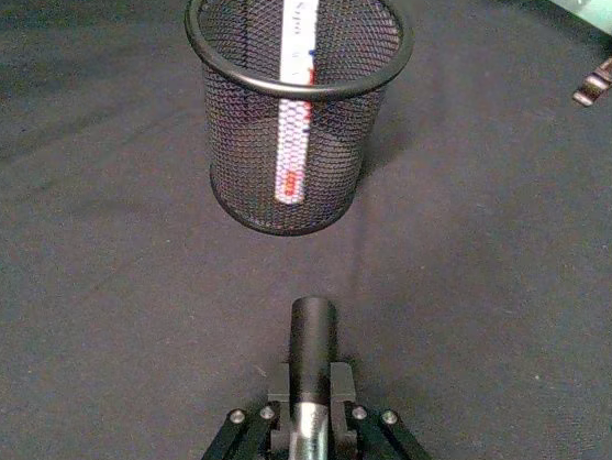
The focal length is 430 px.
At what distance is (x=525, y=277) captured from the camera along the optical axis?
22.9 centimetres

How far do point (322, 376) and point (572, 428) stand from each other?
12.0cm

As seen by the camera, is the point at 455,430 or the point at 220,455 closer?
the point at 220,455

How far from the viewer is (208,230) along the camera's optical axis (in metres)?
0.22

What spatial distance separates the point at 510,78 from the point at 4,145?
1.101ft

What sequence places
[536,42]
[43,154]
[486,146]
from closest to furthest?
[43,154] < [486,146] < [536,42]

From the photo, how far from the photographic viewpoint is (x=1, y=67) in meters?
0.27

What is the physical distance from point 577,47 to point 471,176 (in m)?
0.19

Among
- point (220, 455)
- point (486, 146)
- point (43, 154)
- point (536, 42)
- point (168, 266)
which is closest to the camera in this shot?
point (220, 455)

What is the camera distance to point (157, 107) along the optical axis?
26.7 cm

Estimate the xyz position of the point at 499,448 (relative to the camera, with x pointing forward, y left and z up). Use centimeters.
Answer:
(18.2, -8.1, -9.2)

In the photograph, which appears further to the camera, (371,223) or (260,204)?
(371,223)

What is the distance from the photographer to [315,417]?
15.0 cm

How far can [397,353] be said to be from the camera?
0.653ft

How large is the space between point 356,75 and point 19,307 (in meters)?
0.19

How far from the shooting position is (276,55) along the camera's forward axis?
0.733 ft

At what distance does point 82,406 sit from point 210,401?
2.02 inches

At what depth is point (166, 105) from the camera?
0.882 ft

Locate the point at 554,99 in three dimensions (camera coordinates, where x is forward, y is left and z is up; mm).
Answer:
(314, -176, 93)

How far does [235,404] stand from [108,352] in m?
0.06

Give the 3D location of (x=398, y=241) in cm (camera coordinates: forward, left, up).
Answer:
(23.3, -4.9, -0.6)

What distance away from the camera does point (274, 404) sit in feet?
0.46
